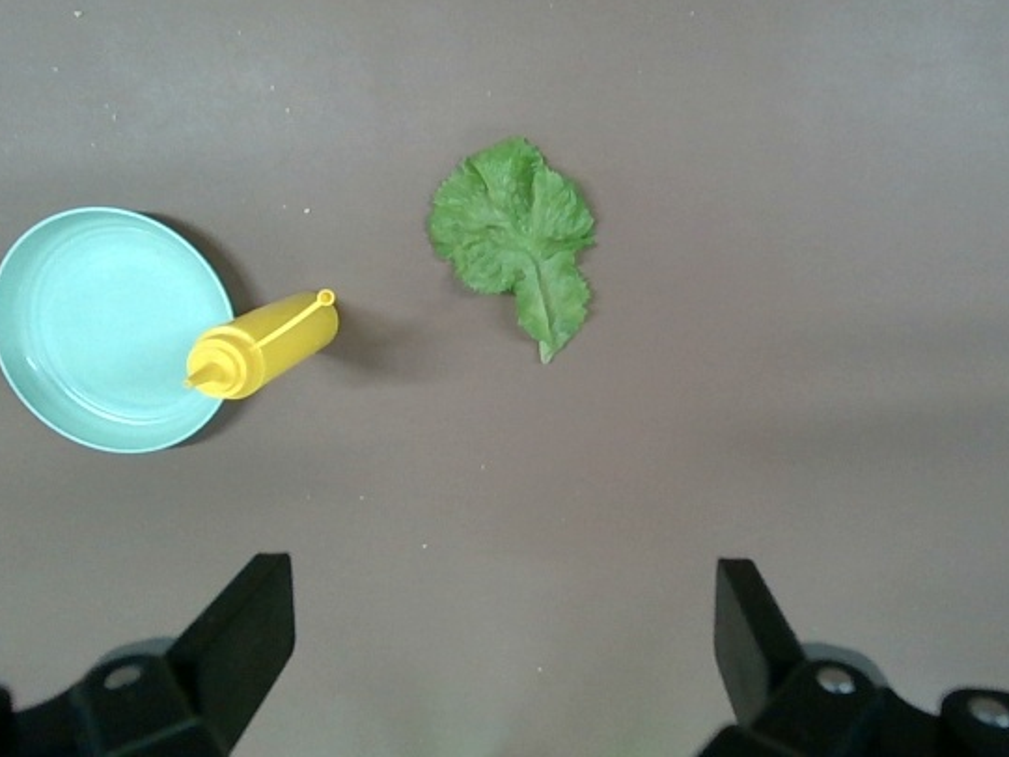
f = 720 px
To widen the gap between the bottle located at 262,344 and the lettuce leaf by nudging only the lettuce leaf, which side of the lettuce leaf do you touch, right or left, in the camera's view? Left.
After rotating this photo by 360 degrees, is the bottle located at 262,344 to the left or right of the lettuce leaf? Left.
